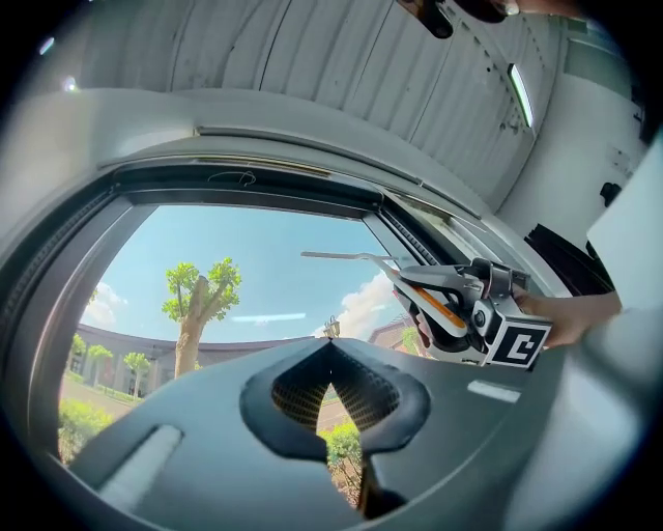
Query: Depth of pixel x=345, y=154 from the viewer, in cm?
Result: 91.3
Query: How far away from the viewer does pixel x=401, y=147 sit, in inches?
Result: 43.0
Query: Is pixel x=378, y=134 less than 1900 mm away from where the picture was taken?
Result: yes
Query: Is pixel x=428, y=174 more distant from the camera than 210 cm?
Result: no
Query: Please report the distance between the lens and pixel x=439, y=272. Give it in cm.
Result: 16.6
